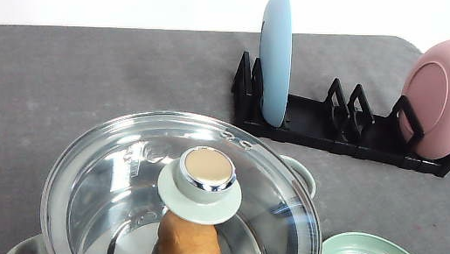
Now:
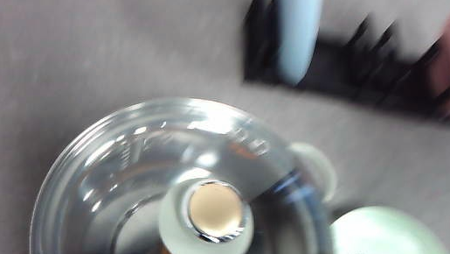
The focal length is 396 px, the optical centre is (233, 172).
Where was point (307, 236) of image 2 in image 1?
[294, 226]
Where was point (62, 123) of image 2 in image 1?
hidden
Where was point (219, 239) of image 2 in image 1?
[212, 188]
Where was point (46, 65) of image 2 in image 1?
[58, 113]
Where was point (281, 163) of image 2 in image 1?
[267, 163]
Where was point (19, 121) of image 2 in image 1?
[30, 154]
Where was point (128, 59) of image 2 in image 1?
[130, 111]
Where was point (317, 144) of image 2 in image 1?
hidden
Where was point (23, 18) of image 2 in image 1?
[41, 80]
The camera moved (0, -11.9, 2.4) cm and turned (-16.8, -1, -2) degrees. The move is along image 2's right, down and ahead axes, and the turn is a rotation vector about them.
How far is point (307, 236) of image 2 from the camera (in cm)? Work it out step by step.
Match in image 1: (294, 226)
Lens distortion: small
Corrected for the turn = (294, 226) rotated by (16.8, 1, 2) degrees = (301, 111)
Disparity in y = 111 - 236 = -125 px
Pixels from centre = 111 - 172 = -61 px
Depth = (focal length * move down - pixels from centre * move ahead) / disparity = (396 * (-11.9) - (-61) * 2.4) / (-125) = (-4712.4 - (-146.4)) / (-125) = -4566 / (-125) = 36.5 cm
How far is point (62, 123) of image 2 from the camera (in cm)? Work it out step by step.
Match in image 1: hidden, so can't triangulate
Depth ≈ 47.1 cm
